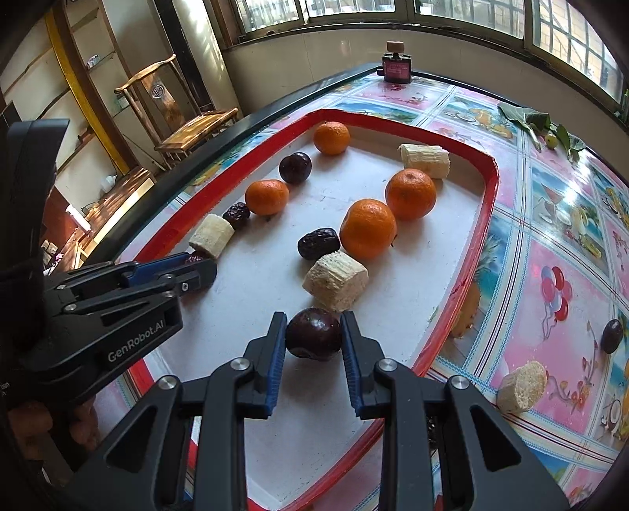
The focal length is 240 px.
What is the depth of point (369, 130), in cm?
22.1
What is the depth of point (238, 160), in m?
0.20
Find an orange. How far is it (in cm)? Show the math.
Location: (368, 228)
Edge pixels: (345, 217), (391, 243)
Apparent span = sqrt((391 - 345)^2 + (243 - 217)^2) = 53 px
Physical span ≈ 3.1 cm
Depth = focal length * physical span / apparent span = 240 * 3.1 / 53 = 14.0 cm
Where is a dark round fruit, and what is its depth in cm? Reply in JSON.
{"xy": [313, 334], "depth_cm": 10.5}
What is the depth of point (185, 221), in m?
0.19
